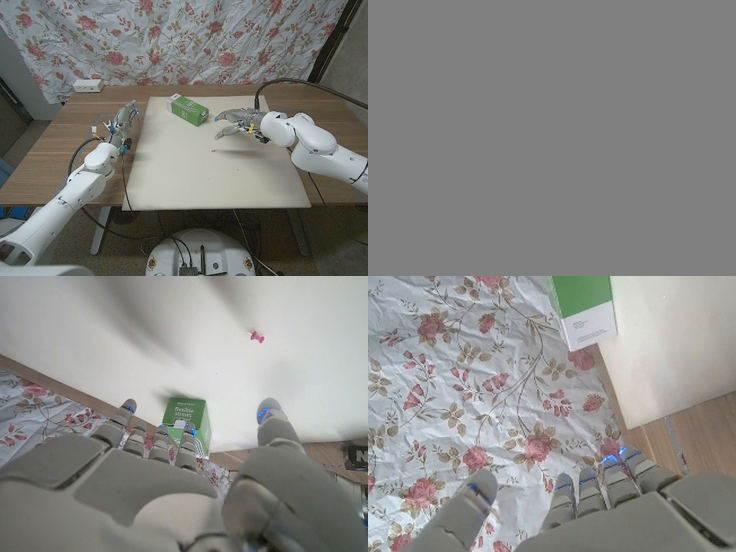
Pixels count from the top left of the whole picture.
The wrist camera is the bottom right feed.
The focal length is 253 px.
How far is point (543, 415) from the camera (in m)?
0.521
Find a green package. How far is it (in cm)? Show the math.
Pixel: (580, 286)
Opposite edges: (554, 296), (609, 279)
Size in pixels = √((609 - 554)² + (296 - 279)²) = 58 px
Real size ≈ 6.3 cm
Distance = focal length × real size / size in pixels = 253 × 6.3 / 58 = 27.5 cm
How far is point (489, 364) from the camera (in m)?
0.521
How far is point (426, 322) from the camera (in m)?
0.517
